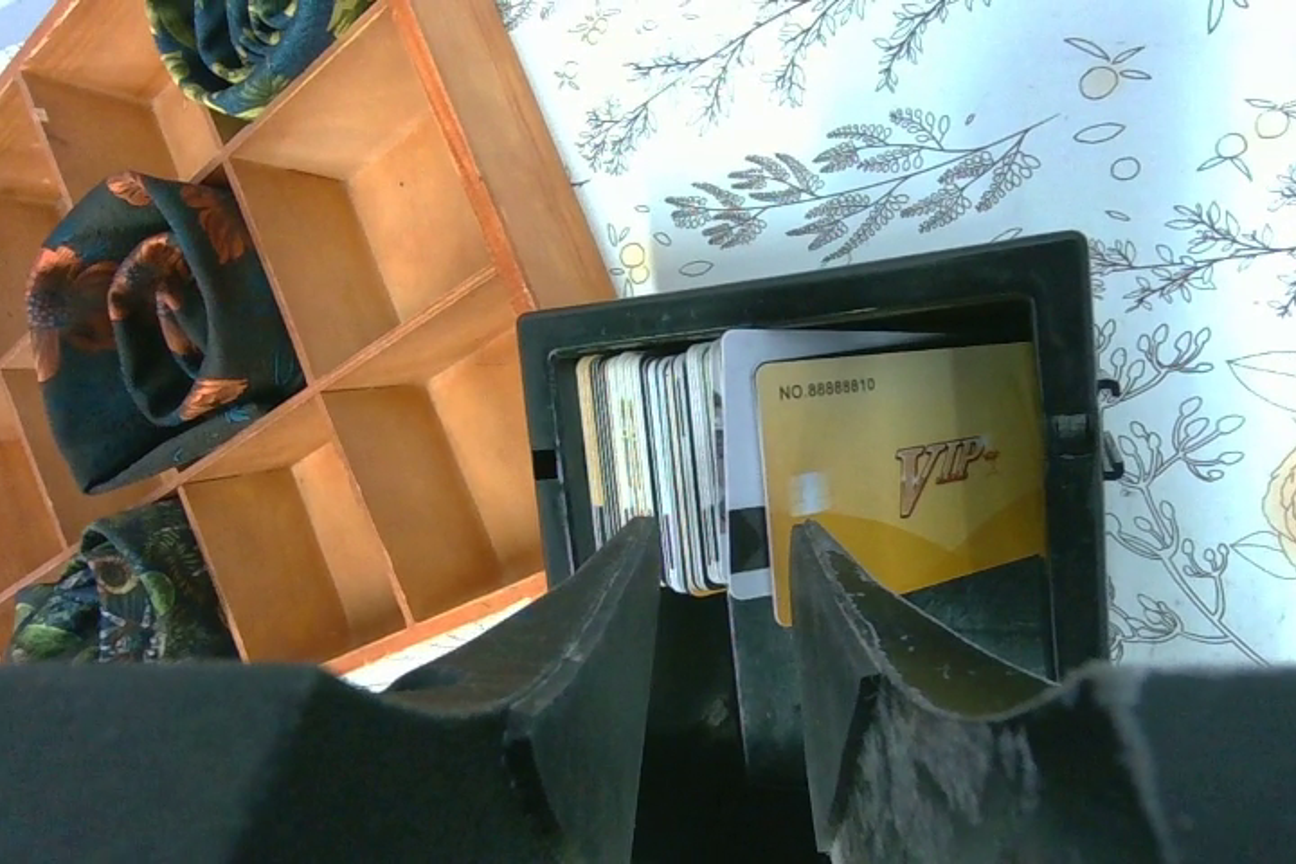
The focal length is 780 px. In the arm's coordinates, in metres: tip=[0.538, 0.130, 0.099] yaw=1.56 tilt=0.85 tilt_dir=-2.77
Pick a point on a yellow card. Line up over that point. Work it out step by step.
Yellow card: at (902, 432)
Spot straight below the gripper: (738, 528)
Gap right in the picture: about 0.028 m
Gap up in the picture: about 0.017 m
Picture right, in the arm's axes = (cos(yaw), sin(yaw)) = (cos(1.56), sin(1.56)) = (0.011, 1.000)
Picture up, in the arm's axes = (-sin(yaw), cos(yaw)) = (-1.000, 0.011)
Move = gap right * picture right + gap up * picture up = 0.028 * (0.011, 1.000) + 0.017 * (-1.000, 0.011) = (-0.017, 0.028) m
Target = tip + move = (0.538, 0.130) + (-0.017, 0.028) = (0.521, 0.158) m
Length of the move = sqrt((-0.017)^2 + 0.028^2) = 0.033 m
Already lined up (within 0.02 m)? 0.033 >= 0.02, so no
